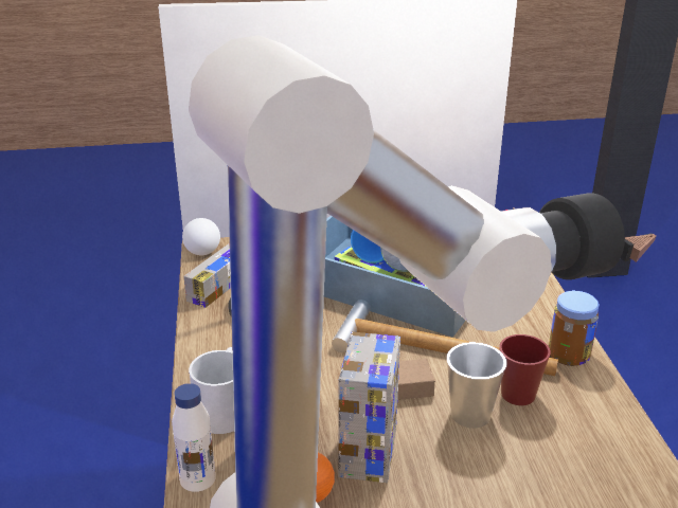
Give me the depth of the jar near (x=573, y=328). Give it in meters. Format: JSON Answer: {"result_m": 1.18}
Is it the case that the cup near (x=522, y=375) is closer to the camera than the box near (x=368, y=406)? Format: JSON Answer: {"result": false}
What's the distance from my viewpoint to pixel (x=346, y=310)? Give it in meters. Format: JSON Answer: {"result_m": 1.35}
Work out whether pixel (x=631, y=202) or pixel (x=398, y=18) is the more distant one. Format: JSON Answer: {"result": "pixel (x=631, y=202)"}
